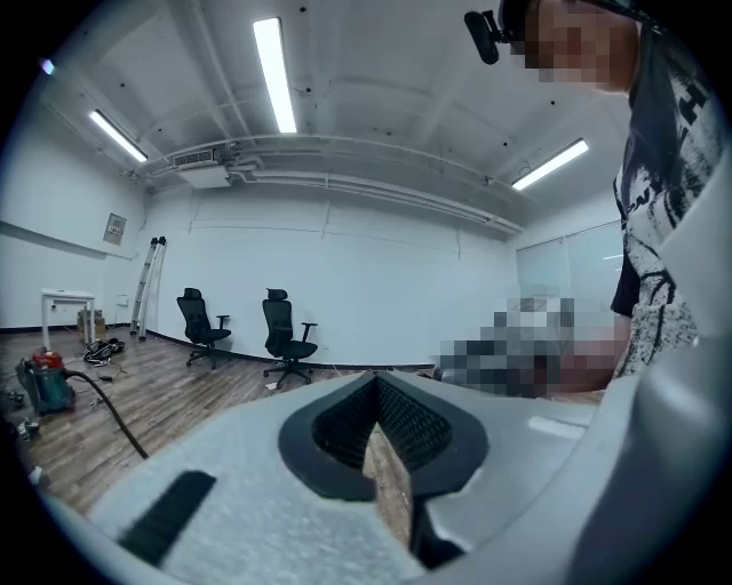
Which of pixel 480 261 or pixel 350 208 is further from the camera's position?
pixel 480 261

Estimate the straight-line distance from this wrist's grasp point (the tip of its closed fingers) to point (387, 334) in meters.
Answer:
2.671

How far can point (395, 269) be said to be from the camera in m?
2.784

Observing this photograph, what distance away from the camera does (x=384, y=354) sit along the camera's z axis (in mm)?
2653

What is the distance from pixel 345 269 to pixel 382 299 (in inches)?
29.51

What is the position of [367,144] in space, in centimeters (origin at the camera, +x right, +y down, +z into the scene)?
(-5.6, -221.8, 221.6)

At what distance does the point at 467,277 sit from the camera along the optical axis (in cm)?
303.9

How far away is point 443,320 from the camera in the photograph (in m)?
2.865

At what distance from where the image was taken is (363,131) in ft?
7.038

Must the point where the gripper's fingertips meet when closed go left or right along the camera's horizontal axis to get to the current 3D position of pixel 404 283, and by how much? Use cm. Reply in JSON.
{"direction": "right", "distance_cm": 53.2}

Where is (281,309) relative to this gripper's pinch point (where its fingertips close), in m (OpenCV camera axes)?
(-1.214, 0.235, 2.060)

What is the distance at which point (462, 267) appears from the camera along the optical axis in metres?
3.040

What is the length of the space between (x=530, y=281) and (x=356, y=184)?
3.323 meters

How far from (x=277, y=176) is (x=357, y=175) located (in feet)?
4.021

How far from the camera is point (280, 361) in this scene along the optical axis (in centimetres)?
235.9

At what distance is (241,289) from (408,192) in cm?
293.0

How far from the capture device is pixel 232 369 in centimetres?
183.8

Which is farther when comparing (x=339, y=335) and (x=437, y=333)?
(x=437, y=333)

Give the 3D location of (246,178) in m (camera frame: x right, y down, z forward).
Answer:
(-1.903, -1.668, 2.034)

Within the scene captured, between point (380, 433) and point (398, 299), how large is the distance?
1.924 metres

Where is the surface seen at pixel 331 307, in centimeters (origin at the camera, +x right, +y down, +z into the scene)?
(-60.7, 30.5, 255.5)

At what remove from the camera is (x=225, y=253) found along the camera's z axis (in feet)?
7.537

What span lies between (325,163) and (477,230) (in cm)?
318.8

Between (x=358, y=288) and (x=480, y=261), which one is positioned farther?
(x=480, y=261)

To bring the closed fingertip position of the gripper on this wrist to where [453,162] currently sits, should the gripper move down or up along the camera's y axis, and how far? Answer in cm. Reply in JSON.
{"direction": "up", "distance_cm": 162.7}
